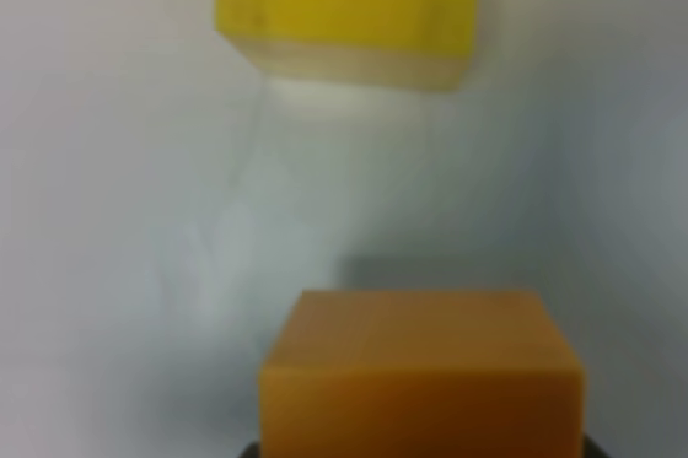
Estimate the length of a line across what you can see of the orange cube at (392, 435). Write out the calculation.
Physical size ≈ 4.3 cm
Opposite edges: (262, 435), (582, 435)
Size in pixels = 582 − 262 = 320 px
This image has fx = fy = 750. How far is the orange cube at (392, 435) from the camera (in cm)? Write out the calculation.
Distance = focal length × physical size / size in pixels = 750 × 4.3 / 320 = 10.1 cm
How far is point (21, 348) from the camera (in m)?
0.17
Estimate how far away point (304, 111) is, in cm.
15.7
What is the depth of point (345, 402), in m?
0.10
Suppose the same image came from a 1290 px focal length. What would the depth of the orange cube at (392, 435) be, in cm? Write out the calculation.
Distance = focal length × physical size / size in pixels = 1290 × 4.3 / 320 = 17.3 cm
